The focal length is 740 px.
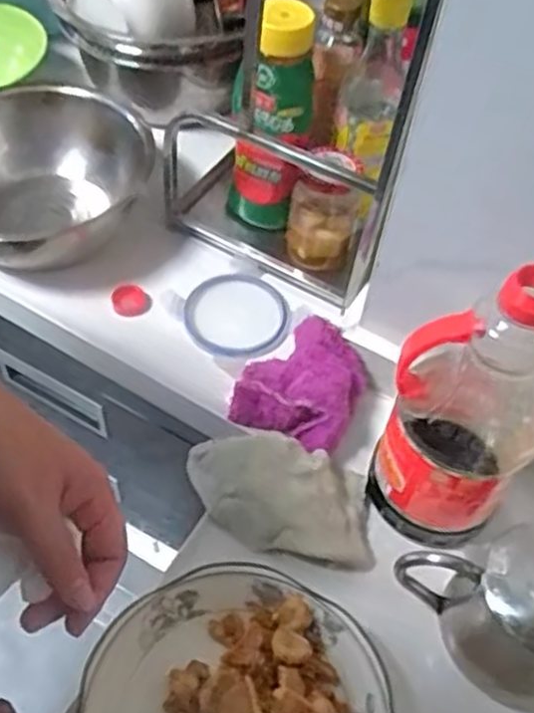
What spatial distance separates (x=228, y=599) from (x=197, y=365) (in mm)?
225

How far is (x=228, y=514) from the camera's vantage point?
575 millimetres

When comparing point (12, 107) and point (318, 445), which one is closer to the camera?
point (318, 445)

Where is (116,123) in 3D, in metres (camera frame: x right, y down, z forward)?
(-0.163, -0.251, 0.782)

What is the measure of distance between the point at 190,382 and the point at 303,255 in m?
0.18

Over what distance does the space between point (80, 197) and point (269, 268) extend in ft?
0.78

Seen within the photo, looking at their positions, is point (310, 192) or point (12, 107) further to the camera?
point (12, 107)

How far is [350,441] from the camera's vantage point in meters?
0.64

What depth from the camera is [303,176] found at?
2.197 feet

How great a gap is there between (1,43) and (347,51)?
464mm

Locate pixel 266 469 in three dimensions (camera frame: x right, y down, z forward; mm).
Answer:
(-1, 86, 569)

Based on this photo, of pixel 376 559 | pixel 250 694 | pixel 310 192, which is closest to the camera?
pixel 250 694

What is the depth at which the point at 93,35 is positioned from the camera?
0.79m

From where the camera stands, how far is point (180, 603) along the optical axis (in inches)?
20.81

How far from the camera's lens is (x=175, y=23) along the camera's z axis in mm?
772

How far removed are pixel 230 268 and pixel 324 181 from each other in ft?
0.48

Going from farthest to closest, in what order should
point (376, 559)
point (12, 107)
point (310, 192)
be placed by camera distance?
point (12, 107)
point (310, 192)
point (376, 559)

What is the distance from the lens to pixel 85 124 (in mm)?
784

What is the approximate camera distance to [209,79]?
853 millimetres

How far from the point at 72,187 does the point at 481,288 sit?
0.47m

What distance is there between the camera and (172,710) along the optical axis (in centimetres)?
49.6

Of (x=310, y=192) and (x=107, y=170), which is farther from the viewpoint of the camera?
(x=107, y=170)

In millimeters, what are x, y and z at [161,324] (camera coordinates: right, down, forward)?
(-102, -32, 710)
